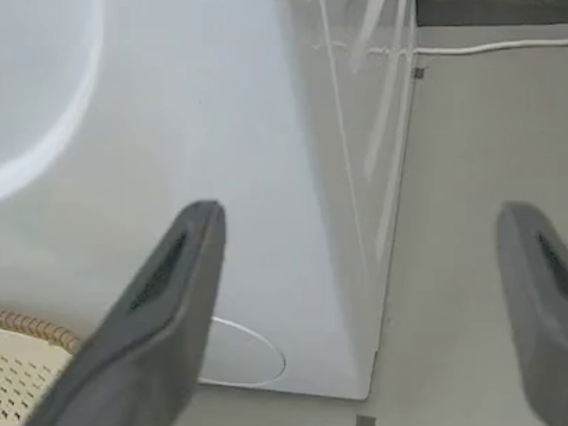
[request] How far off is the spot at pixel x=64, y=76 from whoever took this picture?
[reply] The spot at pixel x=64, y=76 sits about 34.3 centimeters away.
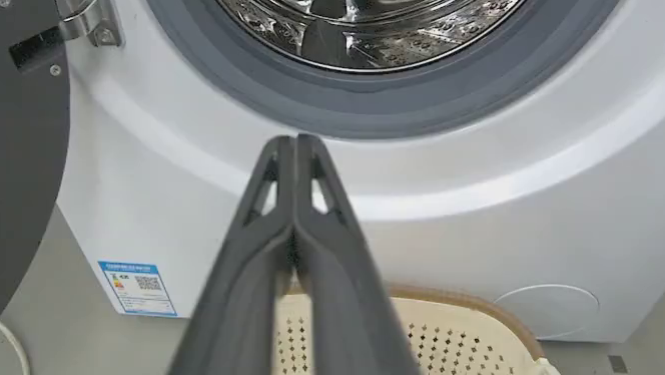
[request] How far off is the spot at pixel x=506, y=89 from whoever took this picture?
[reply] The spot at pixel x=506, y=89 sits about 37.0 centimeters away.
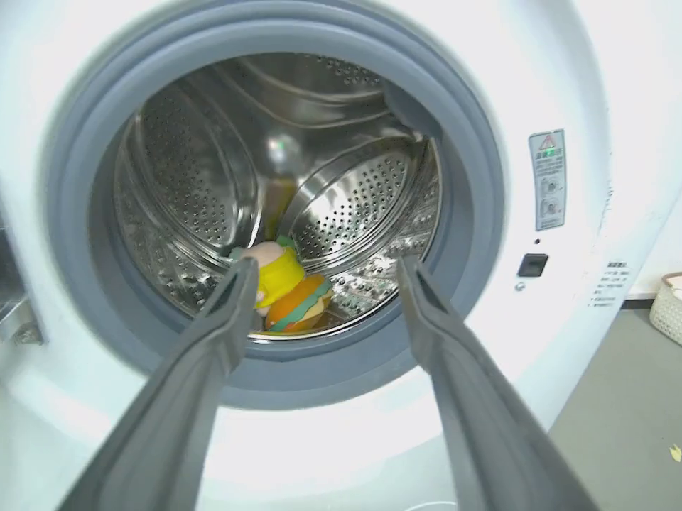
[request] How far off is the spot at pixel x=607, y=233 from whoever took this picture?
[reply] The spot at pixel x=607, y=233 sits about 27.3 centimeters away.
